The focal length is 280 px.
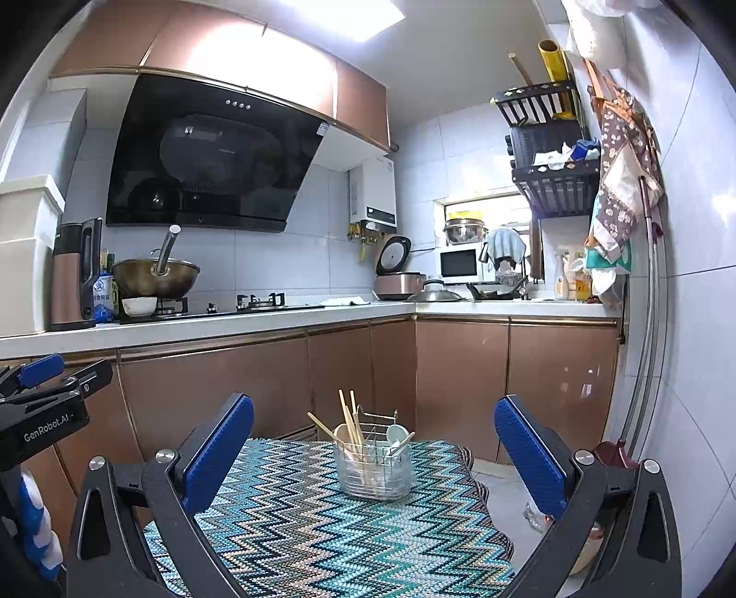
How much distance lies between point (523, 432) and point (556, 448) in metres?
0.016

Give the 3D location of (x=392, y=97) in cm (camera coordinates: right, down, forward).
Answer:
(12.0, -144.0, 149.1)

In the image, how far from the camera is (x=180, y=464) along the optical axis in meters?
0.065

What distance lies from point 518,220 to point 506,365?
97.5 centimetres

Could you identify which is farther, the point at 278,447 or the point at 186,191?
the point at 186,191

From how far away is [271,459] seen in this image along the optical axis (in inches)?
23.10

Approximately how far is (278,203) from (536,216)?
1341 mm

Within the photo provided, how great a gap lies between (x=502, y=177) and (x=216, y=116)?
5.141 ft

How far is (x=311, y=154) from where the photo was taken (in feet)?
3.697

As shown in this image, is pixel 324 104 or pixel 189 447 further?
pixel 324 104

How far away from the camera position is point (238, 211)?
1.100m

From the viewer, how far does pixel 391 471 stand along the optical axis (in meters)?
0.443

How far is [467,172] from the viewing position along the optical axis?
1.626 metres

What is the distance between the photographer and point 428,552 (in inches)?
12.13

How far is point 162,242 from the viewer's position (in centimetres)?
92.9

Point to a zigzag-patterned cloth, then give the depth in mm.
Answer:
(322, 529), 368 mm

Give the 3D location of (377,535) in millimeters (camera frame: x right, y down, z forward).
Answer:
(6, 357, 355)
